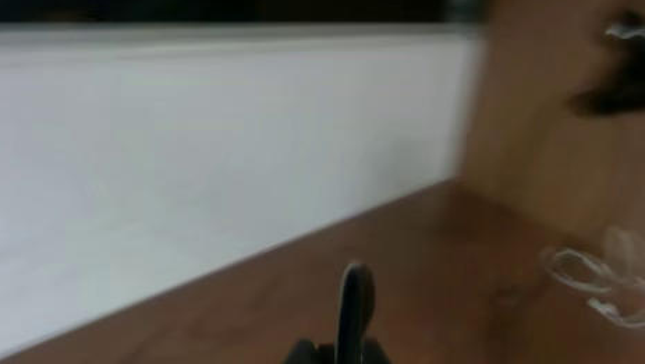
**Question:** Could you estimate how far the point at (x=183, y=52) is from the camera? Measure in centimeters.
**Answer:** Roughly 59.5 cm.

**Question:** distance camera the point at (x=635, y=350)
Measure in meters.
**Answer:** Roughly 0.683 m.

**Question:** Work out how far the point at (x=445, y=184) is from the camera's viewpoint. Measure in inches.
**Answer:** Roughly 46.5 in.

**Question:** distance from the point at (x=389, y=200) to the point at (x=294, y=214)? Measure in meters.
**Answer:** Roughly 0.294 m.

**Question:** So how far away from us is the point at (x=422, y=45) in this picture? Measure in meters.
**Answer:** Roughly 0.933 m.

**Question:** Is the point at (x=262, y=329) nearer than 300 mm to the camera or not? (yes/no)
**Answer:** No.

